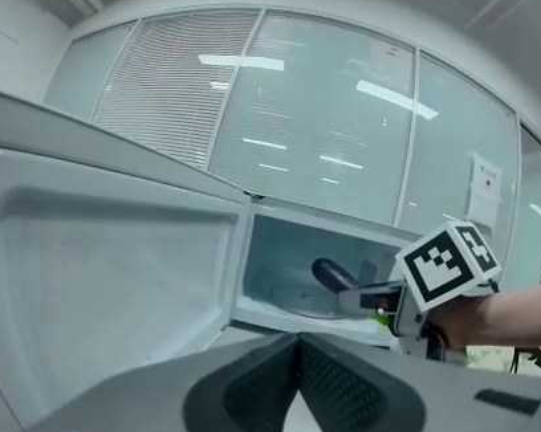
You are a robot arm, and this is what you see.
<question>How far from the camera would you say the spot at (150, 253) is?
A) 11cm
B) 16cm
C) 25cm
D) 37cm</question>
<answer>B) 16cm</answer>
<question>Which lies at the greater depth: the spot at (175, 70) or the spot at (141, 186)?
A) the spot at (175, 70)
B) the spot at (141, 186)</question>
<answer>A) the spot at (175, 70)</answer>
<question>If I'm looking through this camera, how far away is the spot at (350, 174)?
A) 220cm
B) 100cm</question>
<answer>B) 100cm</answer>
<question>how far away is the spot at (142, 191) from the camera in this shot
A) 13cm
B) 26cm
C) 51cm</question>
<answer>A) 13cm</answer>
<question>Can you tell how far the spot at (345, 322) is from the camera?
A) 55cm
B) 35cm</question>
<answer>B) 35cm</answer>
